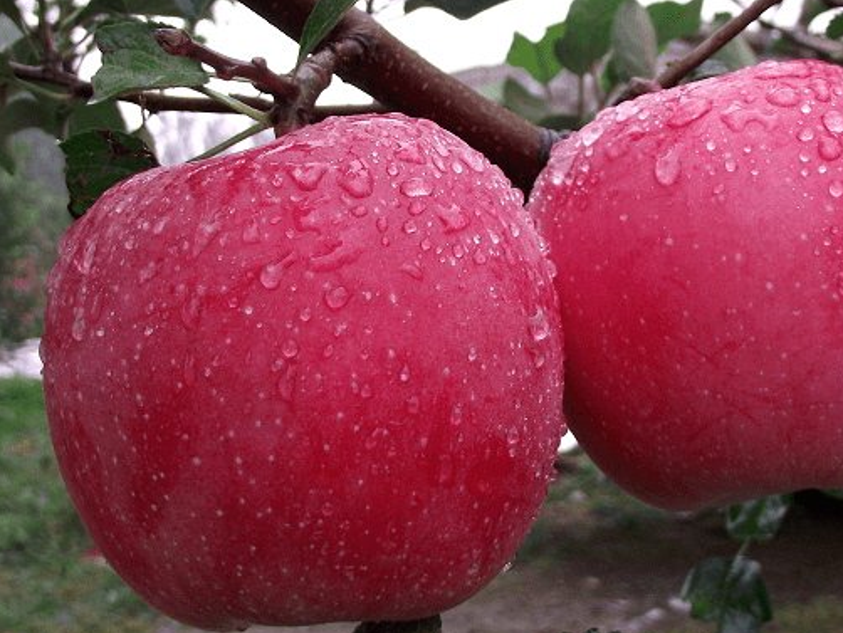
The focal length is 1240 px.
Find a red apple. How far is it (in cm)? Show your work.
Location: (306, 378)
Edge pixels: (69, 489), (548, 262)
Size in pixels = sqrt((548 - 69)**2 + (489 - 262)**2) = 530 px
True size ~ 8.9 cm
Depth = focal length * true size / size in pixels = 1240 * 8.9 / 530 = 20.8 cm
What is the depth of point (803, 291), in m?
0.23
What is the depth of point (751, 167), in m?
0.23
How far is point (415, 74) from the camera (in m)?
0.26
